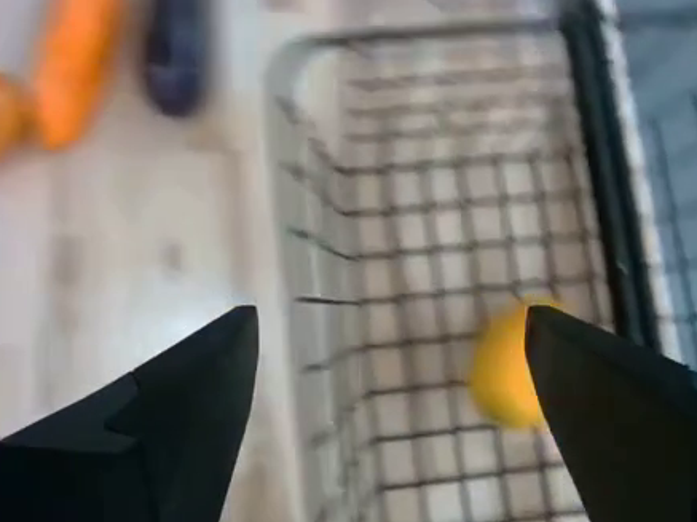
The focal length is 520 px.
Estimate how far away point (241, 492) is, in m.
0.310
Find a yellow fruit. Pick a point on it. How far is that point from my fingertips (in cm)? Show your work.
Where the fingertips would meet: at (405, 333), depth: about 10.9 cm
Yellow fruit: at (503, 387), depth: about 28.1 cm
Forward = object depth - fingertip depth = 28.1 - 10.9 = 17.2 cm
Right of the fingertips: about 7.0 cm
Down from the fingertips: about 5.9 cm
Straight-line distance = sqrt(forward^2 + right^2 + down^2) = sqrt(17.2^2 + 7.0^2 + 5.9^2) = 19.5 cm
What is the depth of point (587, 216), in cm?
34.5
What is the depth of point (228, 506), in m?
0.308
